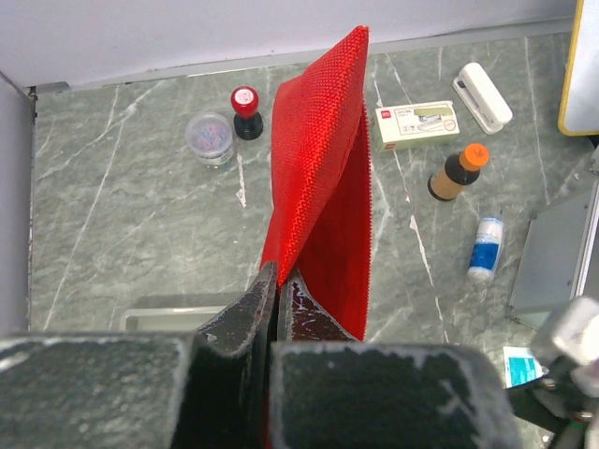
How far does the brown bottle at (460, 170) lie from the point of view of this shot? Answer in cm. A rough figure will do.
44

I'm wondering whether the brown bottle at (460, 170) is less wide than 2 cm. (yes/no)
No

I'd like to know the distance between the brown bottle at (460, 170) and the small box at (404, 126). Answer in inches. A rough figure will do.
4

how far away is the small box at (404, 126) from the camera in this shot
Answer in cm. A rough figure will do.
50

